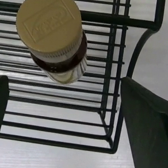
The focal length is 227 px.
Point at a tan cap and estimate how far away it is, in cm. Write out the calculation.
Pixel: (50, 25)
Edges: (16, 26), (81, 26)
Size in the image = 81 - 16 = 65 px
Actual size ≈ 2.8 cm
Depth = focal length * actual size / size in the image = 227 * 2.8 / 65 = 9.8 cm
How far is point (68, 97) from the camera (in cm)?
38.3
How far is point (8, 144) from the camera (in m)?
0.39
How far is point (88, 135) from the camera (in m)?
0.25
